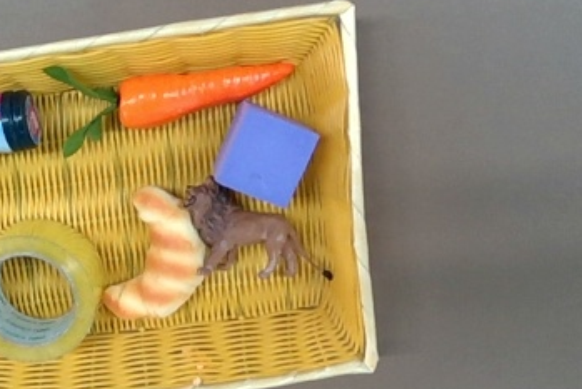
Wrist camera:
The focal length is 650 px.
By true physical size, the smaller of the tape and the yellow basket near (247, 333) is the tape.
Carrying the tape to the brown animal toy means a horizontal move to the right in the frame.
In the image, the tape is, relative to the purple block near (267, 149), on the left.
Toward the purple block near (267, 149), the yellow basket near (247, 333) must move in the image in this vertical direction: up.
